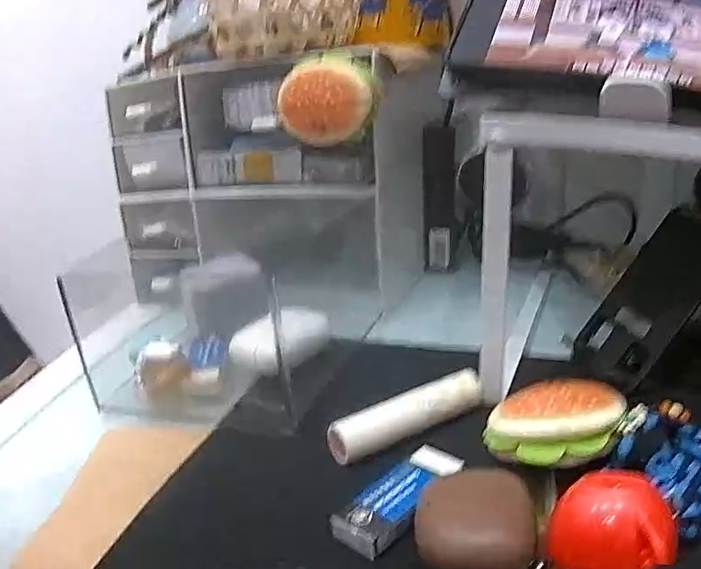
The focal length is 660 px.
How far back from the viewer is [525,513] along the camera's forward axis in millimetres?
223

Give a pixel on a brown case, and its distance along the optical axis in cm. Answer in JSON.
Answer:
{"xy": [477, 523], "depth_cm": 22.0}

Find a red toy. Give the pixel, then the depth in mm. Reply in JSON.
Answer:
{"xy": [615, 529], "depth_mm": 190}

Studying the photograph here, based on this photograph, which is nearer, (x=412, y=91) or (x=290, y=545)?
(x=290, y=545)

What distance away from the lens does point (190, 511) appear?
10.94 inches

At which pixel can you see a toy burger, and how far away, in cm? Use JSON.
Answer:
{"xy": [555, 419], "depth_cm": 25.9}

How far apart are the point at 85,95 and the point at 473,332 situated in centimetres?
51.5

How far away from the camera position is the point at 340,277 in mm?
444

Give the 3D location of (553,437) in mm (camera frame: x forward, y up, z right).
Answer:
(256, -62, 83)

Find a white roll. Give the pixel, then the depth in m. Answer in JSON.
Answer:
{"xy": [406, 413], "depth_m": 0.305}

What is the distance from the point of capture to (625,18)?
0.268 metres

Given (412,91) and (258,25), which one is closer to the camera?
(258,25)

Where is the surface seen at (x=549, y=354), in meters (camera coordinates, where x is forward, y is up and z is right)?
(0.383, -0.041, 0.120)

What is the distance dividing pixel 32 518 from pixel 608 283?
1.285 feet

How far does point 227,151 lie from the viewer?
0.454 meters

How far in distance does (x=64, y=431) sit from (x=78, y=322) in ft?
0.228

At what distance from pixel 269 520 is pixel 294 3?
30.1 centimetres

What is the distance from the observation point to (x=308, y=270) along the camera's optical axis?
43.1 cm

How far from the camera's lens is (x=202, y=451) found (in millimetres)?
322

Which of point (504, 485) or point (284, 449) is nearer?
point (504, 485)

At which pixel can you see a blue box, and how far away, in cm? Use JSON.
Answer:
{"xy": [387, 497], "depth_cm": 25.6}

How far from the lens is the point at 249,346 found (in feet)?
1.034

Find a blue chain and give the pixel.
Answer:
[697,464]
